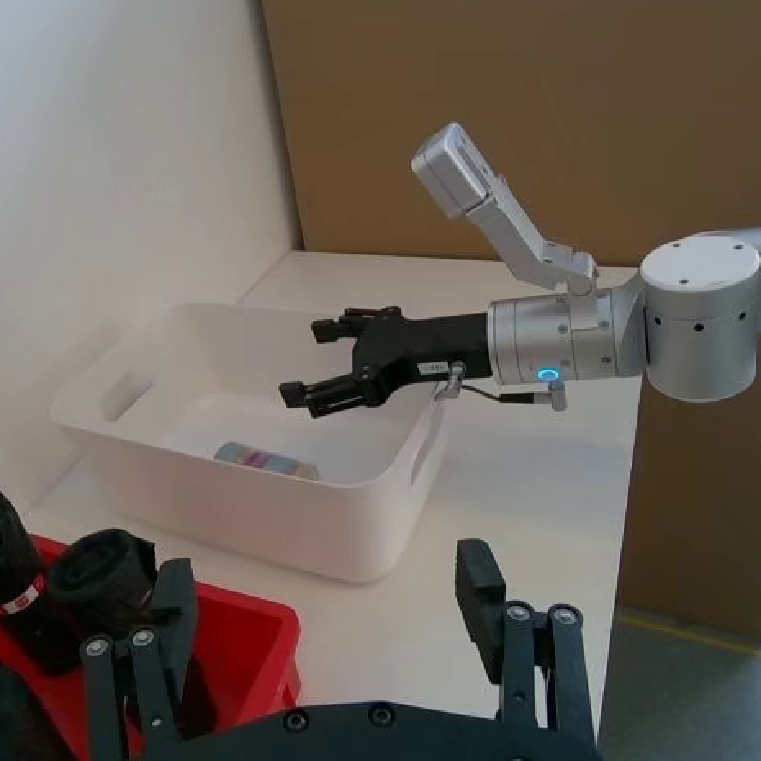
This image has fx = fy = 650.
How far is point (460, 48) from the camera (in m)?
0.716
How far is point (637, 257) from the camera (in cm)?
76.0
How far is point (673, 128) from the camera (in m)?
0.668
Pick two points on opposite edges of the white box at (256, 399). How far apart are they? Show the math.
Actual size ~ 21.6 cm
Endpoints: (214, 542), (283, 311)
Apparent size = sqrt((283 - 214)**2 + (542 - 311)**2) = 241 px
